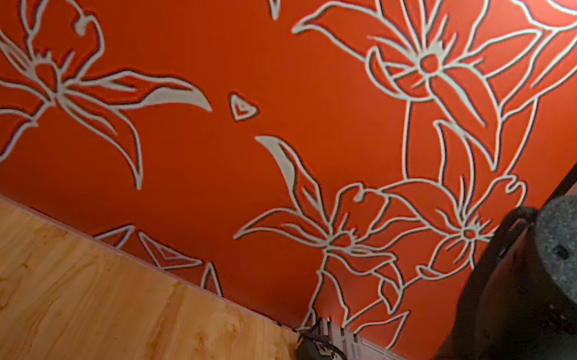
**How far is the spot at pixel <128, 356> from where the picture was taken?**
21.9 inches.

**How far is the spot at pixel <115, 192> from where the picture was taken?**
30.2 inches.

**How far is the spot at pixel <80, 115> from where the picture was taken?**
28.8 inches.

